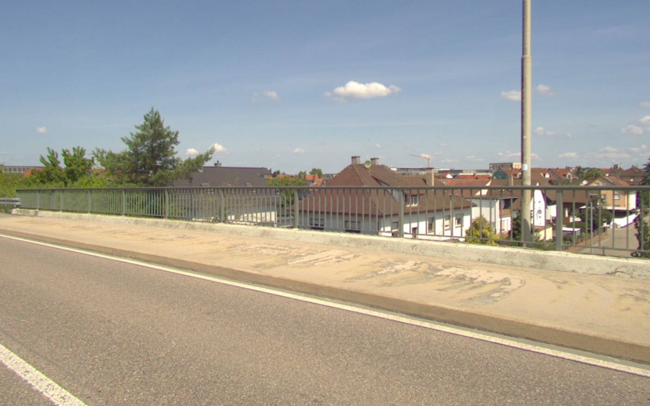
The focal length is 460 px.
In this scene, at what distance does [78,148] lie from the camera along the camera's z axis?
34362 millimetres

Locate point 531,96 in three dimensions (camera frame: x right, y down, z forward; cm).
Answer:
(310, -155, 698)

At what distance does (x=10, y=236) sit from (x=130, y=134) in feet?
24.1

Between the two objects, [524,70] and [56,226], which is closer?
[524,70]

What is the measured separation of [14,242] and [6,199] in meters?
14.8

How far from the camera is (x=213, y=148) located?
73.9 feet

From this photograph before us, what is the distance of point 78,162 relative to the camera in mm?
32716

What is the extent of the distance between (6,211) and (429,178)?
35603 millimetres

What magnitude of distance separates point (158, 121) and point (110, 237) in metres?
9.47

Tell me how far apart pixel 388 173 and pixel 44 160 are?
91.9 ft

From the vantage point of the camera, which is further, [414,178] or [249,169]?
[249,169]

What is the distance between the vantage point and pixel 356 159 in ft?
133

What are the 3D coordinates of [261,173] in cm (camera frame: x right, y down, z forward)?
(-794, -353, 5706)

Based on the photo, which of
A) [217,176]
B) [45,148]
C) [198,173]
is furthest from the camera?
[217,176]

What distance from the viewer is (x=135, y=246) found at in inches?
374

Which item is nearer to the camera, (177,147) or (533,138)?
(533,138)

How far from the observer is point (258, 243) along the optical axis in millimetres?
9508

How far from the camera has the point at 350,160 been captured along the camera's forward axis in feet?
134

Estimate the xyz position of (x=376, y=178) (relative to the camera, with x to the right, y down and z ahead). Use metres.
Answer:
(4.36, -2.11, 39.78)

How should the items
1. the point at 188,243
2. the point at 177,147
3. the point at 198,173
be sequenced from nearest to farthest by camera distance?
the point at 188,243 → the point at 177,147 → the point at 198,173

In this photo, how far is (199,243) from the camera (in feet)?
31.4

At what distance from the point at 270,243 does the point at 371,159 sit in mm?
34279

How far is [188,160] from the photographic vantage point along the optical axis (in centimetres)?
2251
